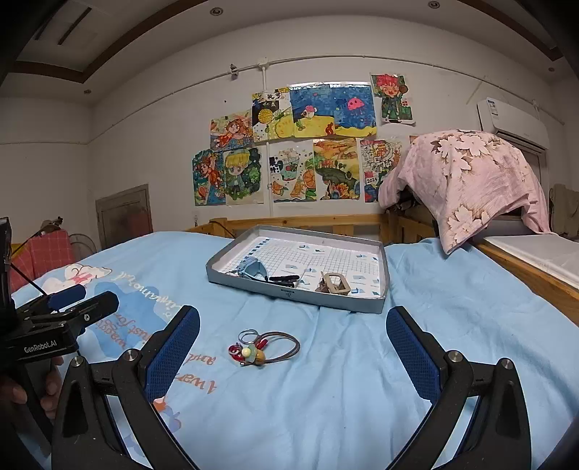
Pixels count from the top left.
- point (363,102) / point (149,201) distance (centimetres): 168.4
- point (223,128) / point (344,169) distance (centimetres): 81.2
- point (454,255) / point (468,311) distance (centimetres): 22.4
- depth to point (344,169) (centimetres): 120.3
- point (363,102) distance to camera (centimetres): 108.2
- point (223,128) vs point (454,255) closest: point (454,255)
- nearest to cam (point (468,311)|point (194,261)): point (468,311)
